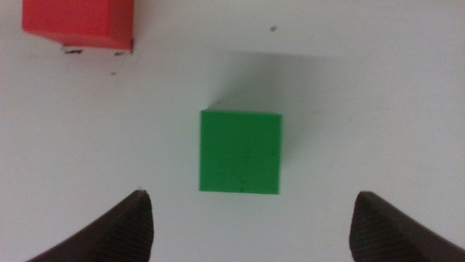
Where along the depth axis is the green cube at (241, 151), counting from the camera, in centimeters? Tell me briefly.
The estimated depth of the green cube at (241, 151) from the camera is 19.1 centimeters.
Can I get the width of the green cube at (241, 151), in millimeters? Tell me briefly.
From the image, the width of the green cube at (241, 151) is estimated at 47 millimeters.
